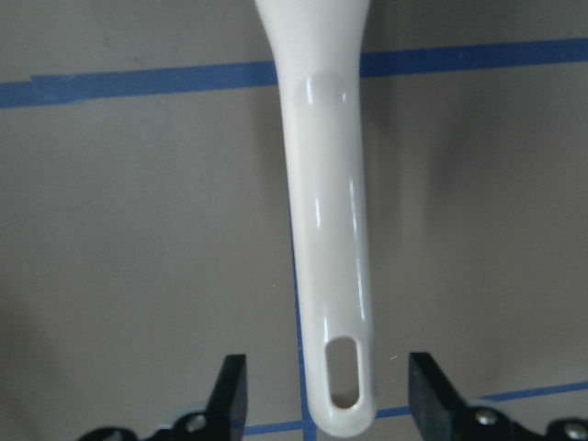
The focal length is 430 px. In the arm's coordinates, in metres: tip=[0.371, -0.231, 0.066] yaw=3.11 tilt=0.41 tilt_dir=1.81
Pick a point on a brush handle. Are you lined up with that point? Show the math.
Brush handle: pixel (315, 34)
Spot straight below the gripper: (327, 375)
Error right in the image: about -0.003 m
Error up in the image: about 0.117 m
Image right, in the arm's axes = (cos(yaw), sin(yaw)) = (cos(3.11), sin(3.11)) = (-1.000, 0.032)
Image up, in the arm's axes = (-sin(yaw), cos(yaw)) = (-0.032, -1.000)
Move = error right * image right + error up * image up = -0.003 * (-1.000, 0.032) + 0.117 * (-0.032, -1.000) = (-0.001, -0.117) m
Goal = tip + move = (0.371, -0.231) + (-0.001, -0.117) = (0.370, -0.348) m
Distance to move = sqrt((-0.001)^2 + (-0.117)^2) = 0.117 m
Lined up (within 0.02 m)? 0.117 >= 0.02, so no
